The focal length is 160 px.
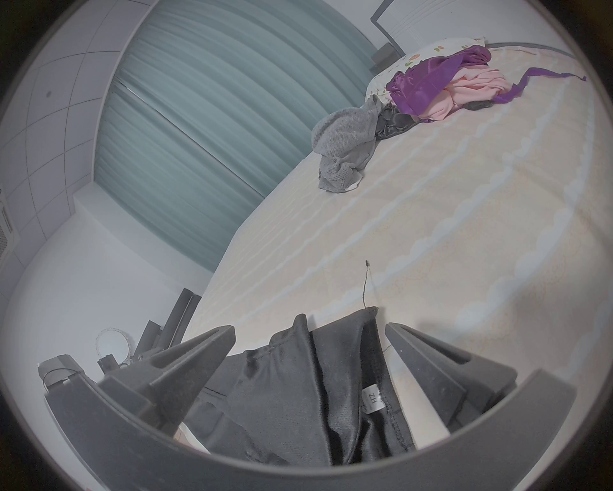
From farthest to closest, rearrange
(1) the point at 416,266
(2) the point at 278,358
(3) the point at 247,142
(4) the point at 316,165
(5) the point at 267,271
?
(3) the point at 247,142, (4) the point at 316,165, (5) the point at 267,271, (2) the point at 278,358, (1) the point at 416,266

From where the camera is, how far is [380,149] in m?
0.319

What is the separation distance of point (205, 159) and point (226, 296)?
1.480 meters

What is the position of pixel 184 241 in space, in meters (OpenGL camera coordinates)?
(-1.716, 0.056, -2.003)

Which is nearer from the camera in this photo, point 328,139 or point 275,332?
point 275,332

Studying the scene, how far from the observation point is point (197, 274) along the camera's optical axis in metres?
2.254

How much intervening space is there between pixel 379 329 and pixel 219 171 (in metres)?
1.786

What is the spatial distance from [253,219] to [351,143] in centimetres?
87.5

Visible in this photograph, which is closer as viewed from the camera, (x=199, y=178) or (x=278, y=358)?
(x=278, y=358)

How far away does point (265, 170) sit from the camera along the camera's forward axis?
1.438 meters

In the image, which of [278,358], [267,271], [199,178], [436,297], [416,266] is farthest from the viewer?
[199,178]

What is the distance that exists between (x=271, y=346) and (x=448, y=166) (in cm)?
33.2

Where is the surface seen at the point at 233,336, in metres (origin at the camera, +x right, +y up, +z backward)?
(-0.045, -0.055, -0.088)

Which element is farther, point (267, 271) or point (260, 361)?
point (267, 271)

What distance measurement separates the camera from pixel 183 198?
1597 mm

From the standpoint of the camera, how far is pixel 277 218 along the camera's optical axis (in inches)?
23.45

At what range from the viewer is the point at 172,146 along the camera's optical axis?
1210 mm

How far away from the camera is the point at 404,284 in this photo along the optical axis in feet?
0.438

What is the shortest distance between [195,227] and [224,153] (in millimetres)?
1057

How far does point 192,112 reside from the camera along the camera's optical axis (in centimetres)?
101.7

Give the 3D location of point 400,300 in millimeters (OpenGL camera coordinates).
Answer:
(83, -48, -129)

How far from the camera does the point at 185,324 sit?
65.63 inches

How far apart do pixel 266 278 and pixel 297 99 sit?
4.649 feet
